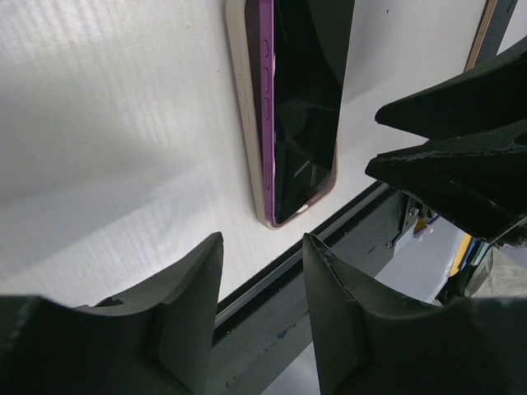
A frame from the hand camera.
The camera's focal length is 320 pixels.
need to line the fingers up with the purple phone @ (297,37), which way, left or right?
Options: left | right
right

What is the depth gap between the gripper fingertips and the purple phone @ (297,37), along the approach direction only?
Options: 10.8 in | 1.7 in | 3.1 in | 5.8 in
3.1 in

